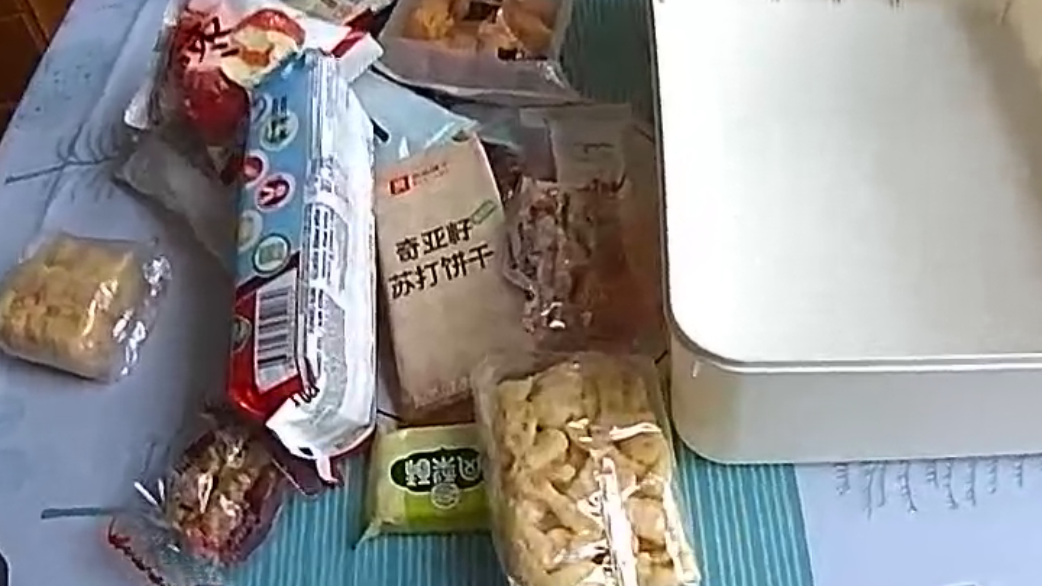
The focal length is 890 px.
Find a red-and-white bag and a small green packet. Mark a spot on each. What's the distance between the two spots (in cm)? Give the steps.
Red-and-white bag: pixel (222, 62), depth ≈ 36.2 cm
Small green packet: pixel (427, 489), depth ≈ 31.6 cm
Gap in the image plane ≈ 21.0 cm
Depth gap = 36.2 - 31.6 = 4.6 cm
Distance = √(gap in the image plane² + depth gap²) = √(21.0² + 4.6²) = 21.5 cm
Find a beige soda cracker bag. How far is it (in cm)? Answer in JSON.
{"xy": [439, 279], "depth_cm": 35.6}
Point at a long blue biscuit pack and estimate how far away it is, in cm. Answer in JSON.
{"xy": [301, 236], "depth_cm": 30.5}
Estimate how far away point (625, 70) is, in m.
0.459
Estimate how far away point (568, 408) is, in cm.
30.5
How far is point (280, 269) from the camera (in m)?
0.301
